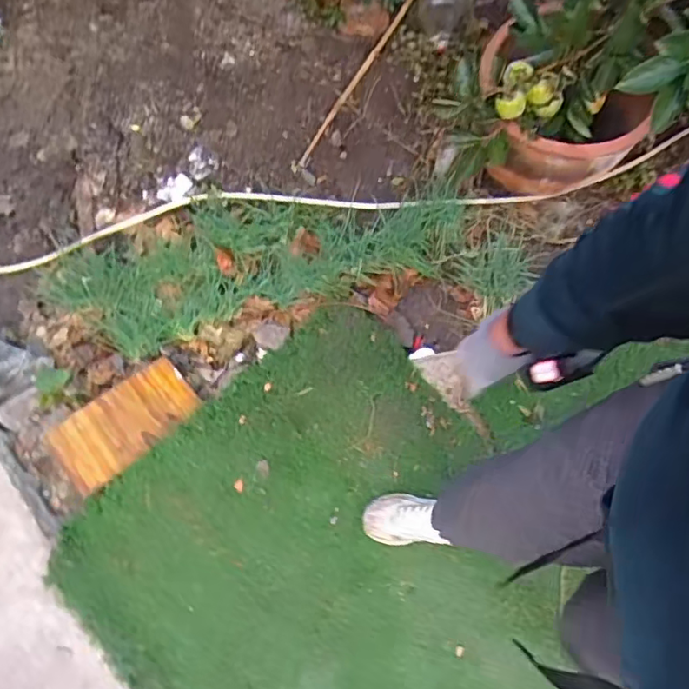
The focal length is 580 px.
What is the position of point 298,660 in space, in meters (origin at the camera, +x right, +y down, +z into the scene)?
(-0.095, 0.650, 1.153)

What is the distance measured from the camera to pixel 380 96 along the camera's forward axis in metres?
1.673

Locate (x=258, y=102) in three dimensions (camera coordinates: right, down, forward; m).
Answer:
(-0.235, -0.655, 1.593)

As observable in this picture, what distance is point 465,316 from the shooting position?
155.8 cm

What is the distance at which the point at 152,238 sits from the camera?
60.56 inches

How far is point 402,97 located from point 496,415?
94.0cm

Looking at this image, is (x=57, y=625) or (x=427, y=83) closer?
(x=57, y=625)

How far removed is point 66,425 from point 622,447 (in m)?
1.158

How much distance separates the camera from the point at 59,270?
1.402 meters

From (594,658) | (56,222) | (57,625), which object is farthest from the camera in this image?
(56,222)

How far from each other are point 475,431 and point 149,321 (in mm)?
840

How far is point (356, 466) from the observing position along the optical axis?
1.311 meters

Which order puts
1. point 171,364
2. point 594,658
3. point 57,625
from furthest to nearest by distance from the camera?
point 171,364 > point 57,625 > point 594,658

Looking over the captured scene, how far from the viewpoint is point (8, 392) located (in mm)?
1317

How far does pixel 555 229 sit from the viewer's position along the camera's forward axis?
5.552 feet

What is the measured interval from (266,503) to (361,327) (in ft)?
1.609

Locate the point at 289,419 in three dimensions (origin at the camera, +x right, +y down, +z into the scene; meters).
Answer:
(-0.128, 0.175, 1.330)

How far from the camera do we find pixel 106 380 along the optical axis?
1.378 m

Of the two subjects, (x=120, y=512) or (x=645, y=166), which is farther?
(x=645, y=166)

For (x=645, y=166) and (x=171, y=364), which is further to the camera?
(x=645, y=166)

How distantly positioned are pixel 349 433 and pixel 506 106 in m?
0.822

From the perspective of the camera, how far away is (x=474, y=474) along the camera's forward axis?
80.5cm

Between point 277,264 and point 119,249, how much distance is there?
429 mm
